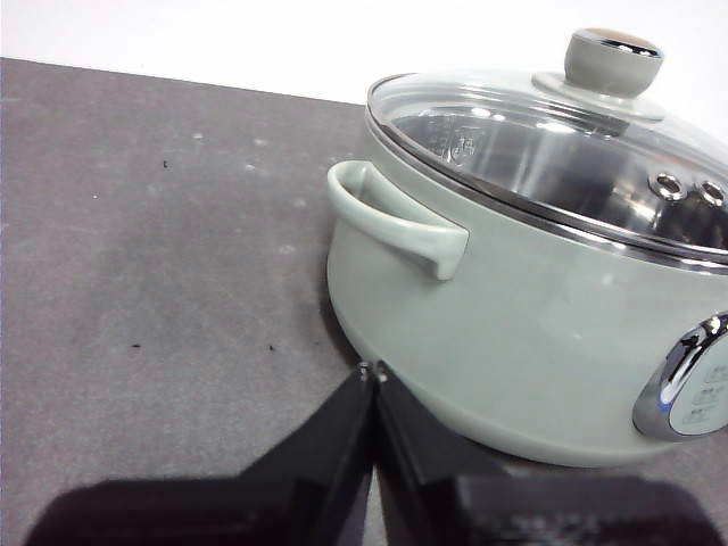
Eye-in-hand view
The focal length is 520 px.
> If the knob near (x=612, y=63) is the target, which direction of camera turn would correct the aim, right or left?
right
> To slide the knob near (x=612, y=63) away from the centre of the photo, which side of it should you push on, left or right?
left
